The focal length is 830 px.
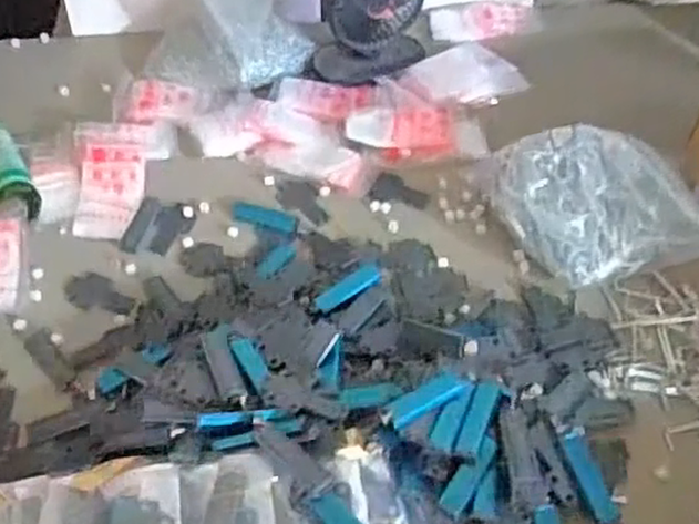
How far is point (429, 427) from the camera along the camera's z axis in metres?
0.68

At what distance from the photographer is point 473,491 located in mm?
664

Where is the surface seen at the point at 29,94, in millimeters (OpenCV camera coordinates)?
(-412, -215, 1042)

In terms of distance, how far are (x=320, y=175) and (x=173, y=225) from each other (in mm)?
174

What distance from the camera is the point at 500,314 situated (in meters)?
0.82

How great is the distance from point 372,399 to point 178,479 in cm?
17.3

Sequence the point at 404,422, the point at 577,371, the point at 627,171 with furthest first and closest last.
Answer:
the point at 627,171 > the point at 577,371 > the point at 404,422

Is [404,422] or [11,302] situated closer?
[404,422]

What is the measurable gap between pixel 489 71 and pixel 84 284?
550 millimetres

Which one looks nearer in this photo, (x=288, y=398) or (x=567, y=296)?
(x=288, y=398)

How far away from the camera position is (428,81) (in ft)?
3.36

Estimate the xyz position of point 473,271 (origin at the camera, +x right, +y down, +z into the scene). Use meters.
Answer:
(0.125, 0.011, 0.865)

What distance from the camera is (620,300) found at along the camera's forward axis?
2.729 ft

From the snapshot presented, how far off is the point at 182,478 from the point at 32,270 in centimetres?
33.7

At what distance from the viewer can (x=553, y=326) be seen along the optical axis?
81.5cm

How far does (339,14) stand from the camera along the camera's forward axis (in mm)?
996

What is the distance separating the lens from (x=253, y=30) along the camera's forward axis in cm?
97.4

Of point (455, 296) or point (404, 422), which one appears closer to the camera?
point (404, 422)

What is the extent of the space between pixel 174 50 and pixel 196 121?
111 millimetres

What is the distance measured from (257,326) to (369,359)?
10.5 centimetres

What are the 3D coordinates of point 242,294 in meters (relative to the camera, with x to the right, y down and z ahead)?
(-0.108, 0.032, 0.818)

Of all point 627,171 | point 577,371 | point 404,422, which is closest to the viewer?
point 404,422

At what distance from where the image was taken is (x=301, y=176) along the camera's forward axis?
934 mm
